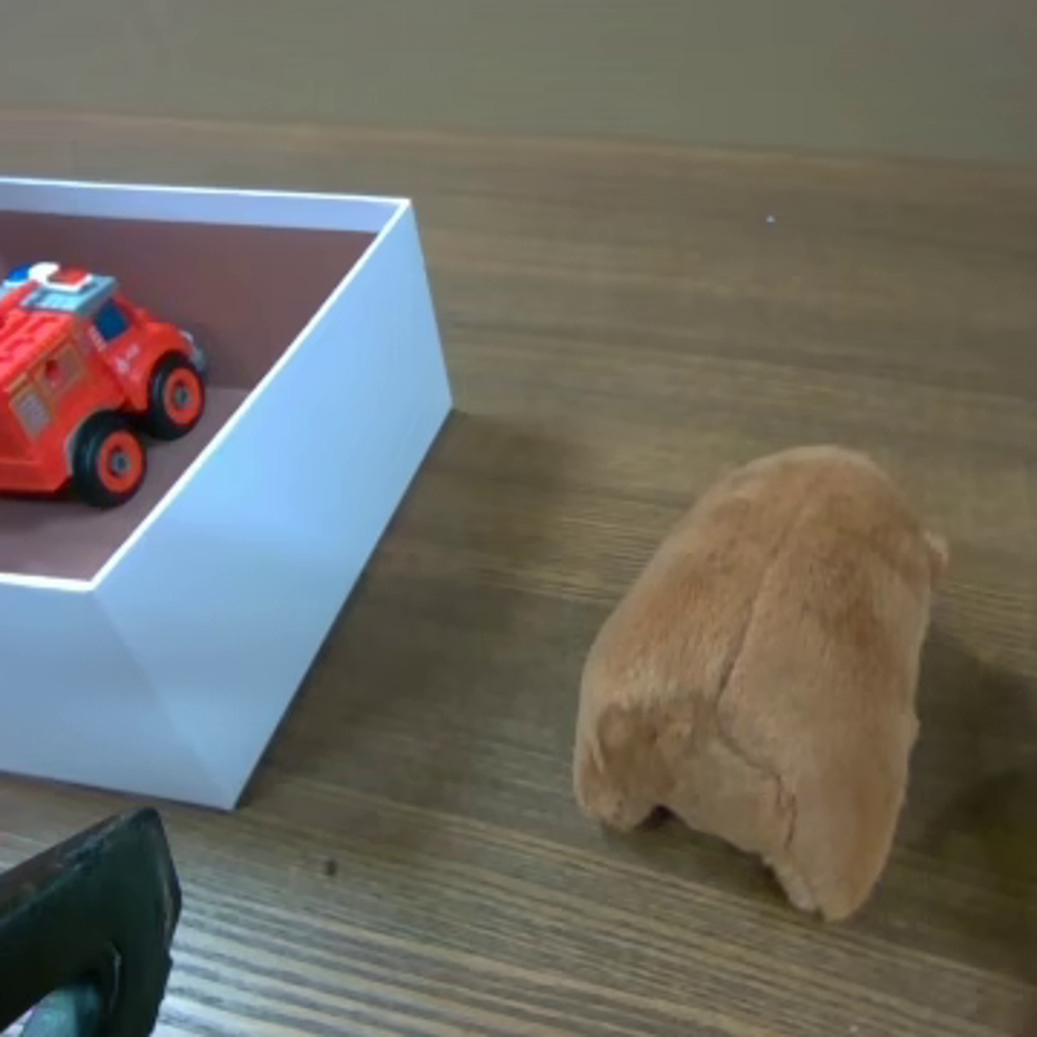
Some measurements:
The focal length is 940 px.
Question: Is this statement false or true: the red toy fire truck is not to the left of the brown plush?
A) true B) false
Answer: B

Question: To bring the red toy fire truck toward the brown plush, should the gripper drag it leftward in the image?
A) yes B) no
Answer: B

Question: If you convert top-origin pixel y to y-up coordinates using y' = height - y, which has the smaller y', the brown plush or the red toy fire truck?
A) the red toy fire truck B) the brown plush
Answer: B

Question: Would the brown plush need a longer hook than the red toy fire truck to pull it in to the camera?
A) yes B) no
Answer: B

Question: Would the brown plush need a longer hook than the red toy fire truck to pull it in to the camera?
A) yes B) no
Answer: B

